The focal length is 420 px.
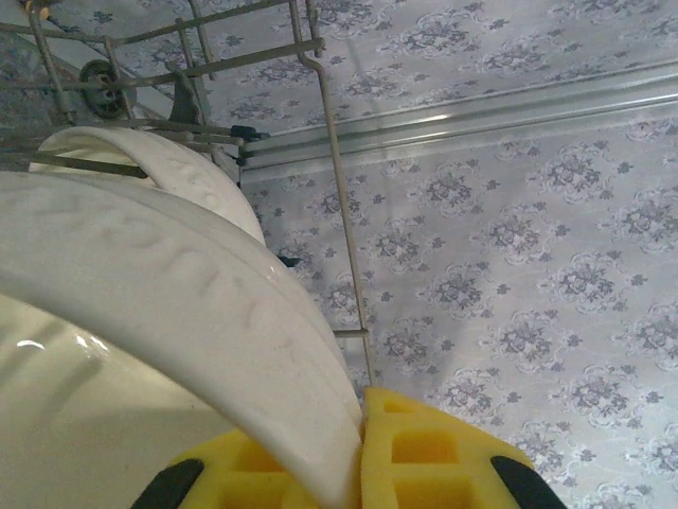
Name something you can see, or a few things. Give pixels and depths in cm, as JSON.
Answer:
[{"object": "cream bowl", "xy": [159, 309], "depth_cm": 4.8}]

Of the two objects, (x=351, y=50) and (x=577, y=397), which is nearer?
(x=351, y=50)

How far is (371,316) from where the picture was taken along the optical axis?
490 millimetres

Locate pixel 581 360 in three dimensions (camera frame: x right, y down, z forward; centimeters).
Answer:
(24.9, 10.9, 42.5)

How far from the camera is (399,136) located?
463mm

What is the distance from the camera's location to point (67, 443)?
11.1 cm

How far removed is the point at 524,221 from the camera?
448 millimetres

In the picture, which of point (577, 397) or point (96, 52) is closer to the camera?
point (96, 52)

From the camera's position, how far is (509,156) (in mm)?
455

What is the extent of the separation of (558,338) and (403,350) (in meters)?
0.17

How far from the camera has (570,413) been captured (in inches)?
16.71

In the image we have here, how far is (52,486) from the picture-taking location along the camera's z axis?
0.11m

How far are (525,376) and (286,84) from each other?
385 mm

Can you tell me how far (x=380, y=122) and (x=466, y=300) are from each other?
0.22m

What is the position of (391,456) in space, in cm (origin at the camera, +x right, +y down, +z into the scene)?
(0.8, 3.2, 6.5)

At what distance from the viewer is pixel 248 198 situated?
54.2 cm

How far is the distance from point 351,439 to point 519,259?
43.2 cm
